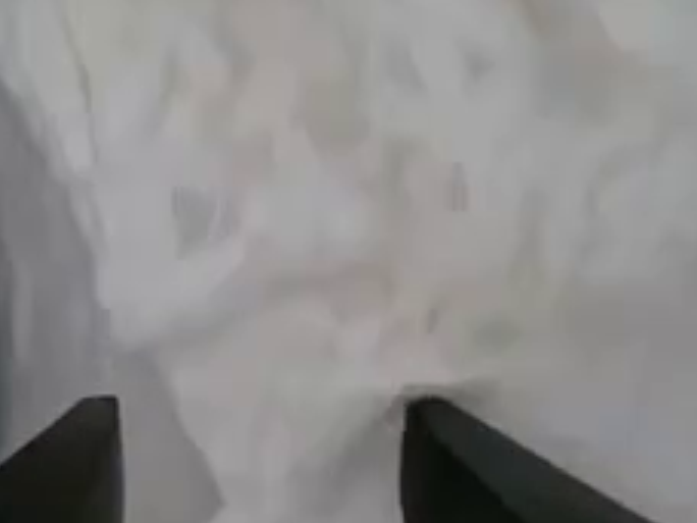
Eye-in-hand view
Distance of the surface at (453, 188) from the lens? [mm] Around 236 mm
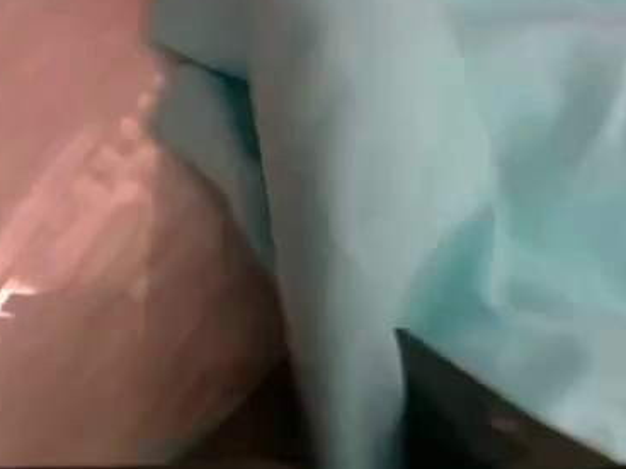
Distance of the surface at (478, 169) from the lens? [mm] Around 170 mm
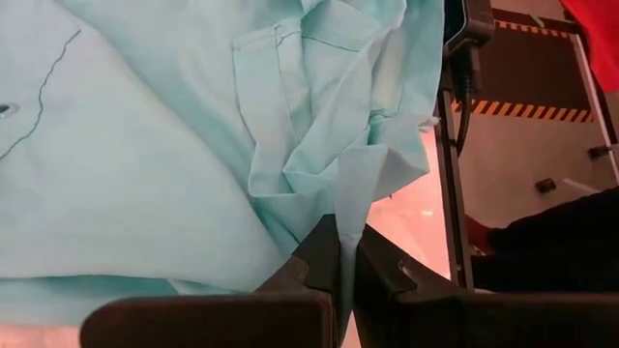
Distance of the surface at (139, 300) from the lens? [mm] Around 35 mm
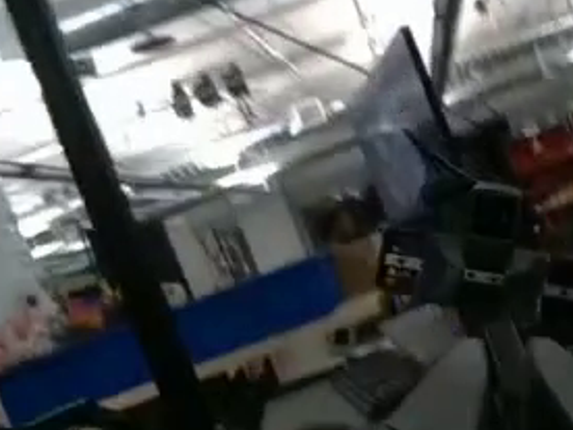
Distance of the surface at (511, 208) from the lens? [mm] Around 499 mm
